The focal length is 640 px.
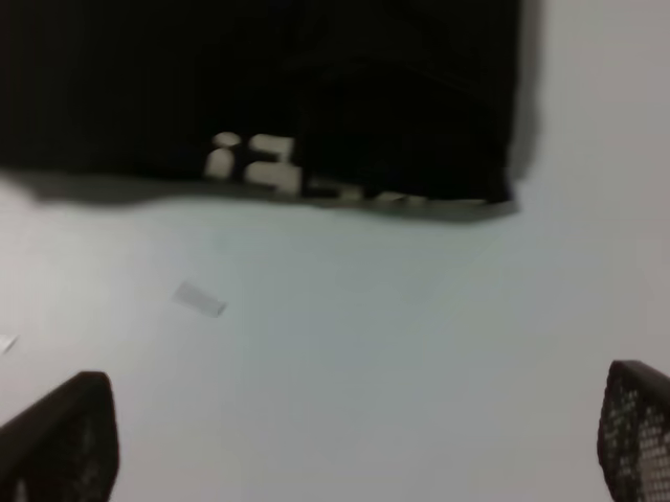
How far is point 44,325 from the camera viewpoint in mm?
368

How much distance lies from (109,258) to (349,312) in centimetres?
14.5

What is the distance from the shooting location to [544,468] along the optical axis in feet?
1.118

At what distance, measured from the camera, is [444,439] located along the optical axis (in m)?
0.347

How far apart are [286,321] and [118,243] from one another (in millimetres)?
112

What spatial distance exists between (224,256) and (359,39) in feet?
0.486

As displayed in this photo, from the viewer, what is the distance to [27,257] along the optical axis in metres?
0.380

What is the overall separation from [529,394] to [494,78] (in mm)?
181

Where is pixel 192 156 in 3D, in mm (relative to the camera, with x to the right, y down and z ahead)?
(-86, -57, 378)

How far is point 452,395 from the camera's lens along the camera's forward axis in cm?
35.3

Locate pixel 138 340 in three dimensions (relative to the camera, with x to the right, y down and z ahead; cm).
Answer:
(-11.3, 5.0, 36.5)

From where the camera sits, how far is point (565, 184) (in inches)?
15.41

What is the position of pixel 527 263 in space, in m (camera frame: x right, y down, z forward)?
(0.112, 0.007, 0.376)

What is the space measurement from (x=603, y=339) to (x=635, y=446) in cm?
27.9

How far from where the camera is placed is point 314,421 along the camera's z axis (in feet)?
1.150

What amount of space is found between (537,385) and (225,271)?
0.188 metres

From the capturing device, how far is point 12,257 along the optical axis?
38.0cm

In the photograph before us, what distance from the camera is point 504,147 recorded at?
37.5 cm
